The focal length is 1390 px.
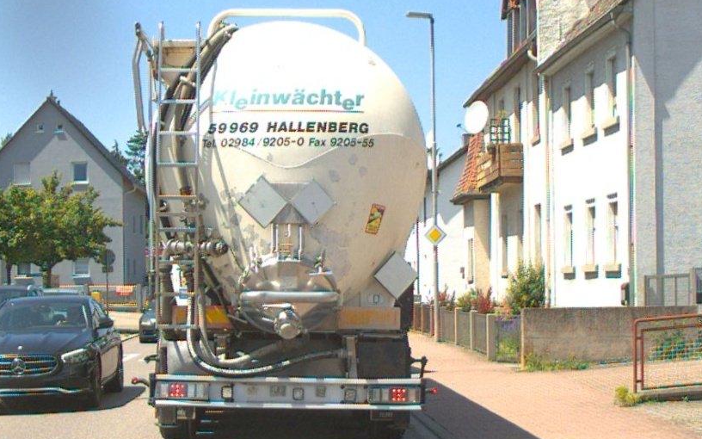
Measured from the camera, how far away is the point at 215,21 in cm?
1228

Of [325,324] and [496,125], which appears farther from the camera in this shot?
[496,125]

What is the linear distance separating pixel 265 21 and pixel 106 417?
6.74 metres

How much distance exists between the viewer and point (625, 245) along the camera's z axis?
95.6ft

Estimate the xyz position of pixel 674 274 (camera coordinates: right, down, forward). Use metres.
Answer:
(6.47, 1.05, 28.08)

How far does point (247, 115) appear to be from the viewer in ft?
38.1

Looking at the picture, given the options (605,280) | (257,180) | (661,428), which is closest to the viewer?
(257,180)

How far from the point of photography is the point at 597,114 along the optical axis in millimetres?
31519

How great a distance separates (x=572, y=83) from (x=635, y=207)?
6.54 metres

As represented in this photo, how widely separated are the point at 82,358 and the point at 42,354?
627 mm

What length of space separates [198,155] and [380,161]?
153 centimetres

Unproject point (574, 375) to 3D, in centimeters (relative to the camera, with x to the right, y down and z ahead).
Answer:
(350, 234, 2184)

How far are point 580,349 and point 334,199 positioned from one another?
13.6m

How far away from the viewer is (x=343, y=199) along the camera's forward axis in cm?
1162

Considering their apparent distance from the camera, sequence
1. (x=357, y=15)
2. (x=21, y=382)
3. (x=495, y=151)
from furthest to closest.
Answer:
(x=495, y=151) > (x=21, y=382) > (x=357, y=15)

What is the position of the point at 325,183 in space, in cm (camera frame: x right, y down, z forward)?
(-21, -28, 1156)

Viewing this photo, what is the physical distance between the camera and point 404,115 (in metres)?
11.9

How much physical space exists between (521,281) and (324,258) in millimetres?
26030

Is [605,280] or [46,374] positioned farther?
[605,280]

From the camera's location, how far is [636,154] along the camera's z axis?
28193 mm

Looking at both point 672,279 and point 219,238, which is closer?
point 219,238

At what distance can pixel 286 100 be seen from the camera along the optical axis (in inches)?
457

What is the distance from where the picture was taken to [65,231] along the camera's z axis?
49893mm
